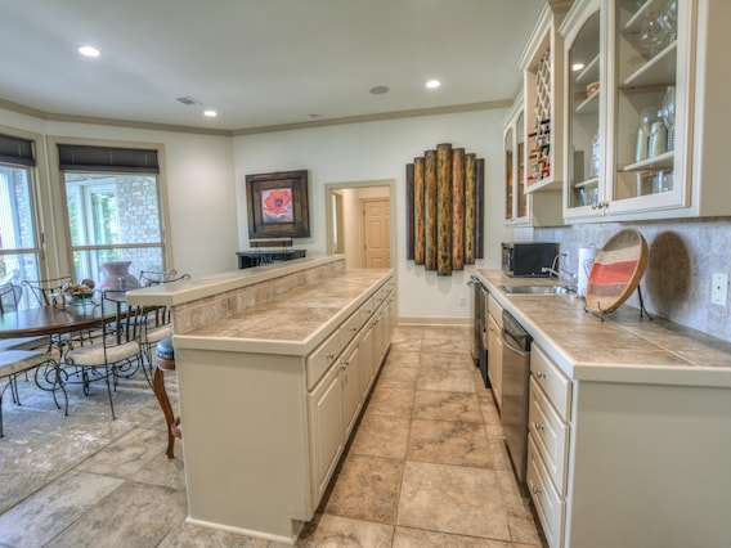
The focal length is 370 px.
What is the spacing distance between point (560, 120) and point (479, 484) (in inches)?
84.8

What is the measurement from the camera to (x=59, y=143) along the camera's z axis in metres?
4.44

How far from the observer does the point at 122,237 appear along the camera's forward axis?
504 cm

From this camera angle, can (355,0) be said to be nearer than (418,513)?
No

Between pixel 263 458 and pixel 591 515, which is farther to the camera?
pixel 263 458

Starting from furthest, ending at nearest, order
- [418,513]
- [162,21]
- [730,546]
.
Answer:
[162,21] > [418,513] > [730,546]

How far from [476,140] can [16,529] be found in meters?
5.28

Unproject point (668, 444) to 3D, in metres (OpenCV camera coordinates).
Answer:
(0.96, 0.54, 1.23)

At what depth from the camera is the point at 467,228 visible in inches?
194

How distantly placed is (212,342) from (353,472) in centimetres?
114

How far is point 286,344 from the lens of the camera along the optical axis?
1487mm

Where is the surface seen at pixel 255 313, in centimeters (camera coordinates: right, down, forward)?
(-62, 22, 204)

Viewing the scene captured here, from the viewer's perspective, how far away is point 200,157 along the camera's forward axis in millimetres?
5410

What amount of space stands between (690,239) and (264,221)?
500cm

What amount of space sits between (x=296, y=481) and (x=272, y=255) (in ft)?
13.9

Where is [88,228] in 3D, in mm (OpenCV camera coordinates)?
(-3699, -608, 4788)

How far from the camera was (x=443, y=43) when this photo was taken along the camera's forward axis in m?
3.25

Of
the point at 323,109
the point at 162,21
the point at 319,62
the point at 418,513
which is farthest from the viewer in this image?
the point at 323,109

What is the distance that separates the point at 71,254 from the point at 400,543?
16.8ft

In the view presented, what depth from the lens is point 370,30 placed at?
118 inches

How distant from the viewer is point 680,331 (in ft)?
5.30

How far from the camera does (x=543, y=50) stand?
257cm
